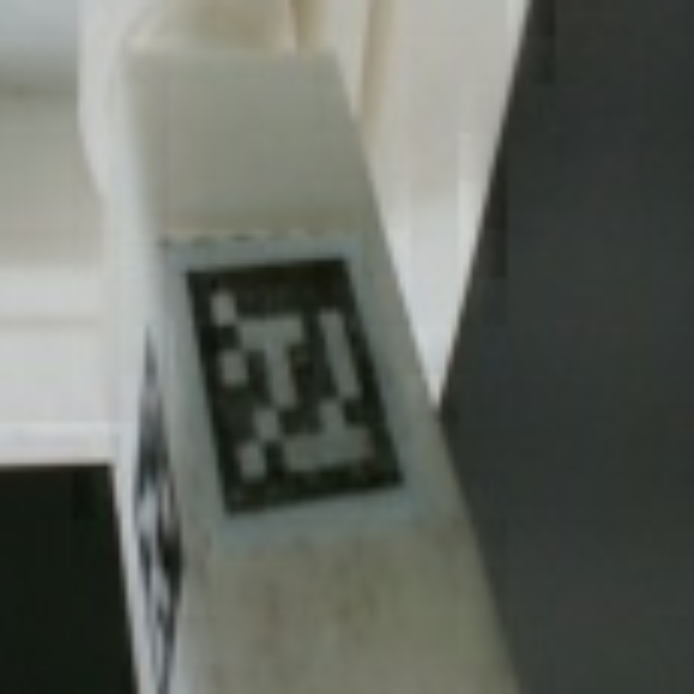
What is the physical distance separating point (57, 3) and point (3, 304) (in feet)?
0.101

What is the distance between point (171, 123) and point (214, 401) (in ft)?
0.085

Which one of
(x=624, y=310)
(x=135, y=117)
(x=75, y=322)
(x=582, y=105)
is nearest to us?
(x=135, y=117)

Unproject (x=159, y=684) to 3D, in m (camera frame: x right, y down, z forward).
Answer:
(-0.022, 0.022, 0.109)

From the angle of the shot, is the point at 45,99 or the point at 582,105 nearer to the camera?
the point at 45,99

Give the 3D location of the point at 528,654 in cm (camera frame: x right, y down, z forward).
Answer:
(5.2, 5.0, 28.0)

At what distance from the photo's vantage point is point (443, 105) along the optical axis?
151 mm

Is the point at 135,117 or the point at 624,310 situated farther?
the point at 624,310

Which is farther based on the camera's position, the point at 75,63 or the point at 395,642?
the point at 75,63

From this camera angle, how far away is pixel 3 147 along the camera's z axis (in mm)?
161

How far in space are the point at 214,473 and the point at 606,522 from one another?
0.589 ft

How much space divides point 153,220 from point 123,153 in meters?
0.012

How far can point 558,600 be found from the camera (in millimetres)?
270

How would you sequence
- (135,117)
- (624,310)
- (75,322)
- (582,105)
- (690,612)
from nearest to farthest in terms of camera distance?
(135,117) → (75,322) → (582,105) → (624,310) → (690,612)

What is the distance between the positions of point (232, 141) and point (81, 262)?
4.6cm

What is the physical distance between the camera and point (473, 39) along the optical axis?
0.146 meters

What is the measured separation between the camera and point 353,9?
0.141 m

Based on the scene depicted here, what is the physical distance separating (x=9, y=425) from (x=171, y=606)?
0.075 m

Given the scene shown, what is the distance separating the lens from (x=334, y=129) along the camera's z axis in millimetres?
125

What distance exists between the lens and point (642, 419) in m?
0.241

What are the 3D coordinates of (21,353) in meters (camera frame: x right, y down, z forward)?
(-0.055, 0.001, 0.159)

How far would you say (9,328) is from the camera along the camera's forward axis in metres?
0.156

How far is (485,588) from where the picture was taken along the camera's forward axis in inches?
3.97
